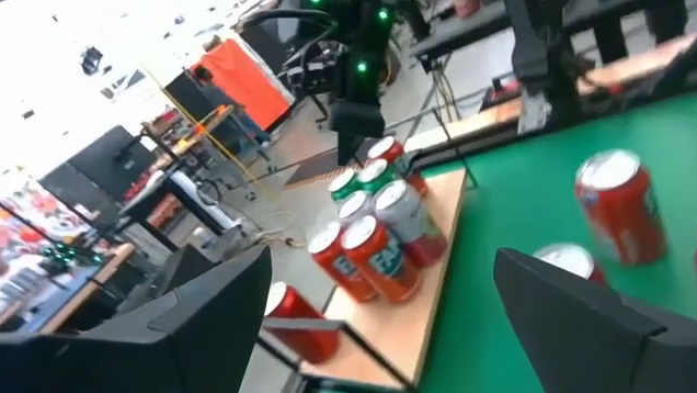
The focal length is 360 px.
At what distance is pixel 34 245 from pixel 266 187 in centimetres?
231.6

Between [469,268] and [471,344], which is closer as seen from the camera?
[471,344]

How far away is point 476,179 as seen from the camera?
0.68 meters

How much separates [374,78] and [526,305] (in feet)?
1.20

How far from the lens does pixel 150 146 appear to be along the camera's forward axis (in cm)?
334.7

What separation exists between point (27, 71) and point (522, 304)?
5764 mm

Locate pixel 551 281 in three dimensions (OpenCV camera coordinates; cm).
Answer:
(4.7, 1.9, 8.0)

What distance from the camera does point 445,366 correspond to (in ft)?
1.44

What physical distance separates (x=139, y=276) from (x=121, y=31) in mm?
3888

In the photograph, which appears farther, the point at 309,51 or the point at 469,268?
the point at 469,268

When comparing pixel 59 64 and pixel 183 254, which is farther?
pixel 59 64

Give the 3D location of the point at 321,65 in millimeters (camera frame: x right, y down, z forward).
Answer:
(-30, -148, 400)

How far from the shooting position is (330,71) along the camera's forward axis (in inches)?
16.11

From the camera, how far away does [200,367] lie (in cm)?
6.7

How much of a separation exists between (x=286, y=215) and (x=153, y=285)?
130.0 cm

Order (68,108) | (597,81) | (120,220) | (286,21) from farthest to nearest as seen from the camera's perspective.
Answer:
(68,108), (120,220), (597,81), (286,21)

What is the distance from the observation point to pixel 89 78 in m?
4.60

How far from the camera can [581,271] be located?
29.6 centimetres

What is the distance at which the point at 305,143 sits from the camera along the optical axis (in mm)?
4720

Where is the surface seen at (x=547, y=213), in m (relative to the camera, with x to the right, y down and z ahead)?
(0.296, 0.025, 0.523)

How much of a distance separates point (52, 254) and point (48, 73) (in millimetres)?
2772

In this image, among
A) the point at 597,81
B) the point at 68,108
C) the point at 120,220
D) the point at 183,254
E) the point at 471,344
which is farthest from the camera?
the point at 68,108

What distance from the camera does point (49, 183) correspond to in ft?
10.84
